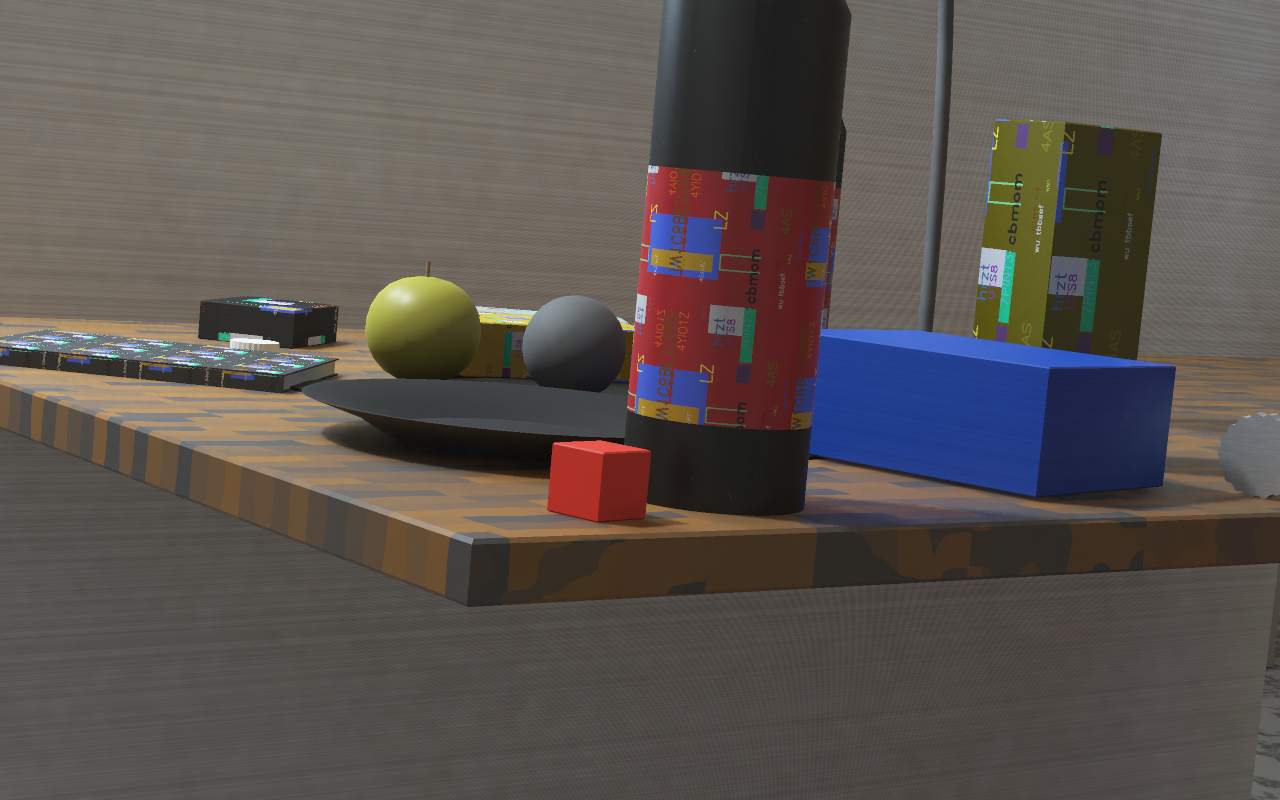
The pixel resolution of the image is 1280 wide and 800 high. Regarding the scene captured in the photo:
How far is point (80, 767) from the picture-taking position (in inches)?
71.00

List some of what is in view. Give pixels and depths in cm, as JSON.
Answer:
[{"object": "plate", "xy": [479, 413], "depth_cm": 128.7}, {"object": "block", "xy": [599, 481], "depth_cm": 98.2}]

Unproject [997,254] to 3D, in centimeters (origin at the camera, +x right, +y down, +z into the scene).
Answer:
(21.7, -8.9, 138.5)

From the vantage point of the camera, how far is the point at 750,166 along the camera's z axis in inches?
40.35

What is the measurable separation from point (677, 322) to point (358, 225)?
0.89m

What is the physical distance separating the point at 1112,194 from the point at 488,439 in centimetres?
44.7

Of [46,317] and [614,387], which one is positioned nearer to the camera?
[614,387]

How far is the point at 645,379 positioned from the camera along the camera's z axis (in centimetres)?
105.4

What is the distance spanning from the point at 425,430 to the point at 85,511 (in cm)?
72.5

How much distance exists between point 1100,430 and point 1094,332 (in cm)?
15.6

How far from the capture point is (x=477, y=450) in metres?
1.15

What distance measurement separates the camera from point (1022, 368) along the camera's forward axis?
1.19 metres

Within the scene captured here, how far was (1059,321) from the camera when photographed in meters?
1.35

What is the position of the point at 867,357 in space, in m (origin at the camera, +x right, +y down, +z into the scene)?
(0.125, -0.023, 1.252)

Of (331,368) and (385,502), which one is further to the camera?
(331,368)

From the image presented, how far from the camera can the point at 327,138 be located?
1860 millimetres

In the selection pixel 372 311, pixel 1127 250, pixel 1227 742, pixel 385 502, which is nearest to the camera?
pixel 385 502

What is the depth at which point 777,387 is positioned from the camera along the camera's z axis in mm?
1042
